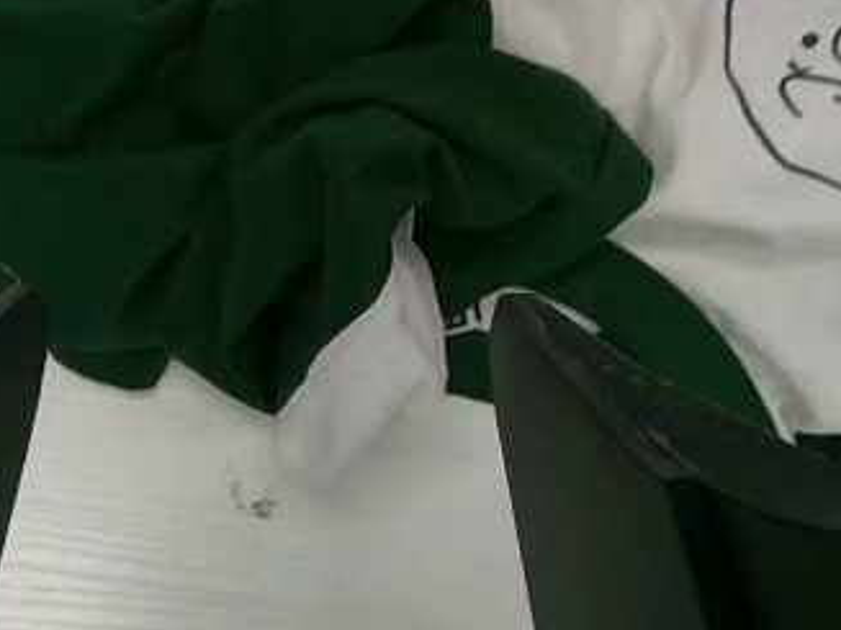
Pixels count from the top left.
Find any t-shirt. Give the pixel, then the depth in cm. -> (x=695, y=117), 29 centimetres
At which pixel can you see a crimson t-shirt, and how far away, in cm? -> I can't see the crimson t-shirt here.
